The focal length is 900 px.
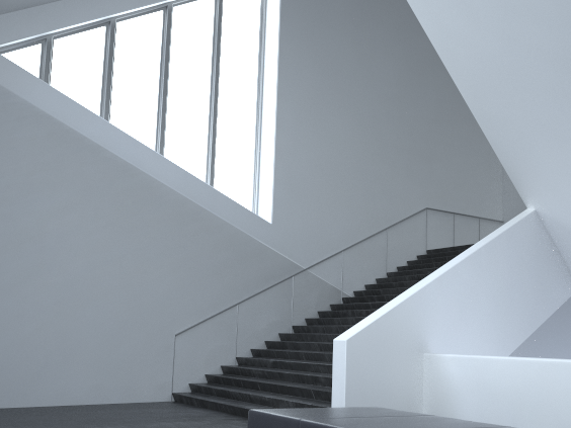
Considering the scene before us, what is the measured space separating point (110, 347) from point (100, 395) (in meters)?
0.86

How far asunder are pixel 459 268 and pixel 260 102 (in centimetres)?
799

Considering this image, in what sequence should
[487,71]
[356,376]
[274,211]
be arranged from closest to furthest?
[356,376], [487,71], [274,211]

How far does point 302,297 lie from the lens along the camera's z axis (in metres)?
20.1

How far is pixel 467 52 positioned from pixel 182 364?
8479 mm

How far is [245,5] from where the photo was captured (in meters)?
20.5

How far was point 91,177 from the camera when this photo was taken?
1701 cm

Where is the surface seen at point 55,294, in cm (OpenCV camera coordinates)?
(-405, 142, 1637)

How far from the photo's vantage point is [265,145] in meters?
20.2

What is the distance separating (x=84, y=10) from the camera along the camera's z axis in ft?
56.3

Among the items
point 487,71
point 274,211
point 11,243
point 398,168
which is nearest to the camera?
point 487,71

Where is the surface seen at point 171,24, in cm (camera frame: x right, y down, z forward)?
(-239, -400, 1911)

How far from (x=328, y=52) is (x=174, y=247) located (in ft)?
21.1

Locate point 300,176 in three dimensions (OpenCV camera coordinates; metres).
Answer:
(0.34, -0.85, 20.39)

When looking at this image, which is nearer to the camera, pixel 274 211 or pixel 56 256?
pixel 56 256

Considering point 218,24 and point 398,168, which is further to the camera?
point 398,168

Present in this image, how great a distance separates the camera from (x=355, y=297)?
66.7 ft

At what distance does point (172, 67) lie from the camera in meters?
19.1

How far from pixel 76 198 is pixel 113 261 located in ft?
4.50

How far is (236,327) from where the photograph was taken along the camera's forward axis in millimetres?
18890

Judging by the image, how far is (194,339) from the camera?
18212 millimetres

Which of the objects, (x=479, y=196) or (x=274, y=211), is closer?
(x=274, y=211)

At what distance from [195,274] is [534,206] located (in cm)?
684
